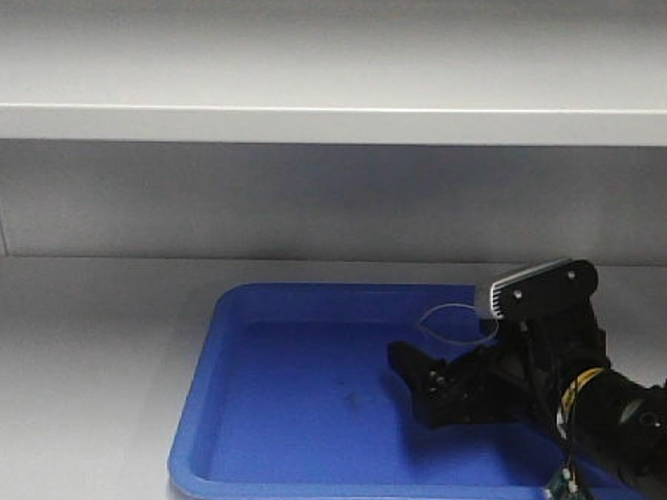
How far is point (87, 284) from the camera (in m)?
0.762
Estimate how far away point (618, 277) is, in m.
0.783
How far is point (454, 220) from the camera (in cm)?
79.8
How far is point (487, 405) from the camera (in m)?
0.502
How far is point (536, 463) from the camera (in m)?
0.534
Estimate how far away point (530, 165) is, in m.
0.769
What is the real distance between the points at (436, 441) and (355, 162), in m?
0.332
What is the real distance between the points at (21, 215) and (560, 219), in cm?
59.2
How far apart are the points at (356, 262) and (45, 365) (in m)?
0.334
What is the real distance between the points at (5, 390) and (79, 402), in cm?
6.7
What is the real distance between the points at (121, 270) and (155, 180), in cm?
10.3
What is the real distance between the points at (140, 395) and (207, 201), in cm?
25.6
